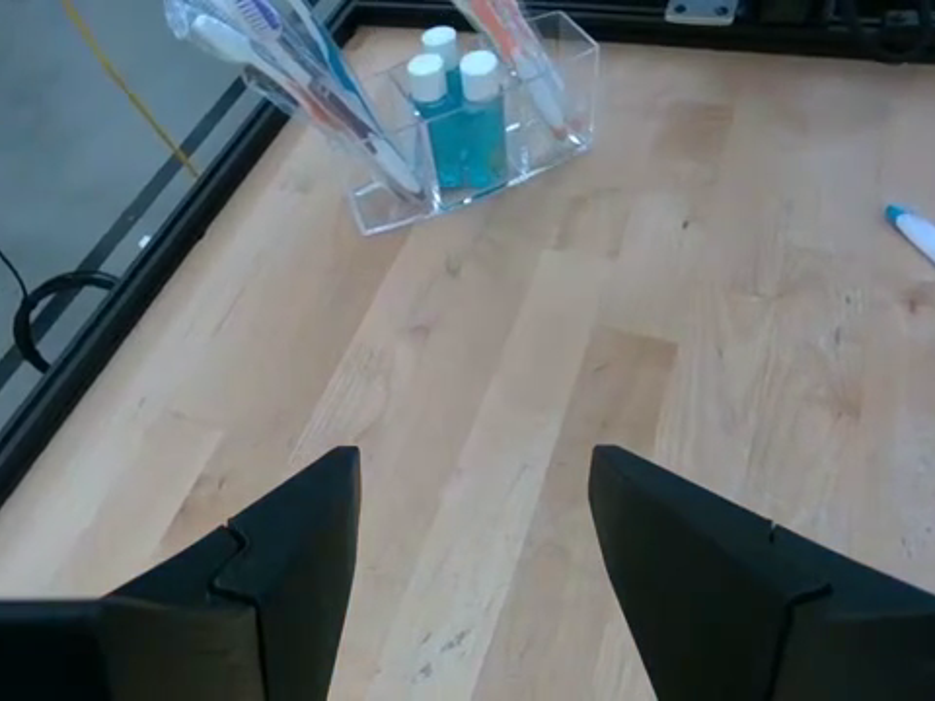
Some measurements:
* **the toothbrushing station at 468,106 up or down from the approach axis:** up
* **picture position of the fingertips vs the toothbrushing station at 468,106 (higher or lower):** lower
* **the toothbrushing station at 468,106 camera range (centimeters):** 39.3
